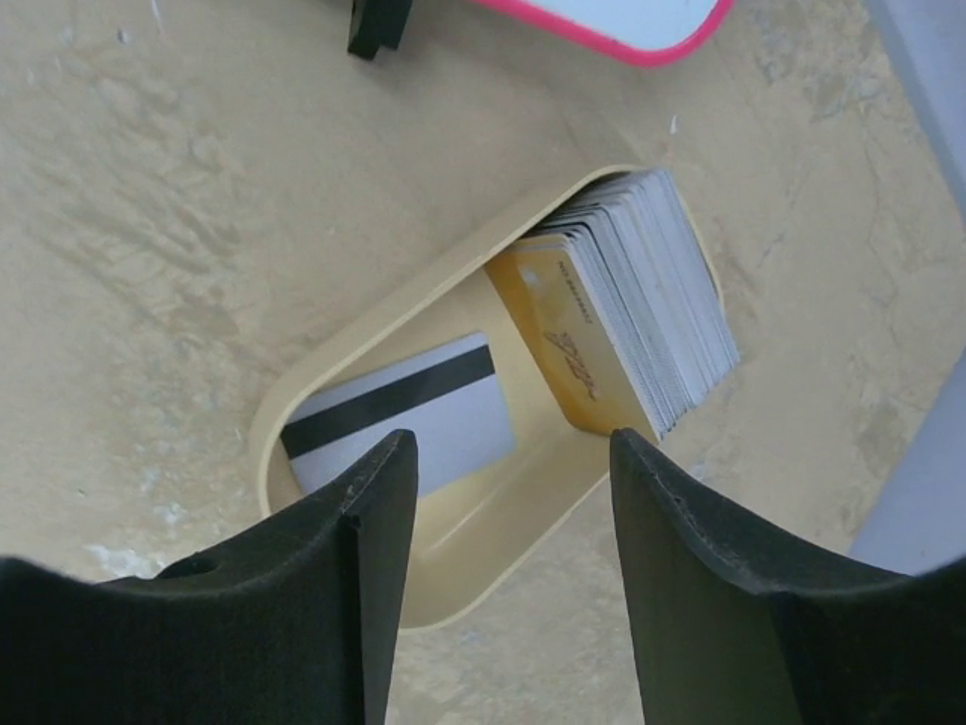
What distance is the tan tray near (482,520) from the robot's fingertips in inches? No need to be exact. Don't use digits. Answer: five inches
